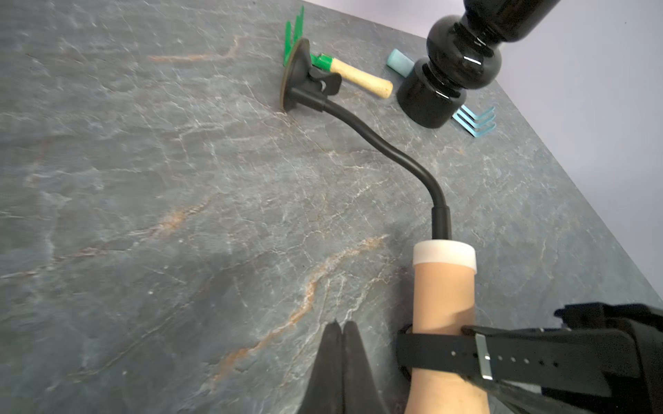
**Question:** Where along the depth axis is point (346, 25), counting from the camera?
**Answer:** 417 millimetres

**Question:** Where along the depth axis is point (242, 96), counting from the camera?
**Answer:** 250 millimetres

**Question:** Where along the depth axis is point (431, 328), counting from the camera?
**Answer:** 168 millimetres

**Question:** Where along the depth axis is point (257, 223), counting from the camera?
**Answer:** 193 millimetres

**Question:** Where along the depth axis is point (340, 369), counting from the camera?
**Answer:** 67 millimetres

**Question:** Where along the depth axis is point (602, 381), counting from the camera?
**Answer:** 111 millimetres

